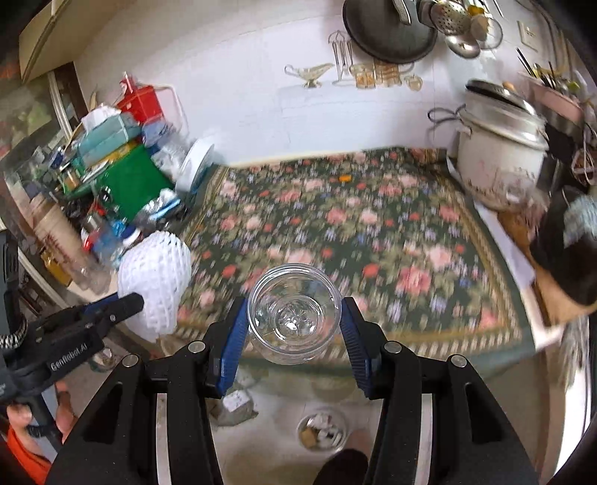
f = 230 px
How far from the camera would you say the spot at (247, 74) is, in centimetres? 48.7 cm
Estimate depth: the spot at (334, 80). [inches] 18.5 in
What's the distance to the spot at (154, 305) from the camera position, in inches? 6.7 in
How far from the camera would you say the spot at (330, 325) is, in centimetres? 12.3 cm
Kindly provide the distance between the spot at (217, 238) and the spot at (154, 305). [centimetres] 34.5 cm
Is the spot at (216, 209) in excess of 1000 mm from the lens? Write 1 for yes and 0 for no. 0
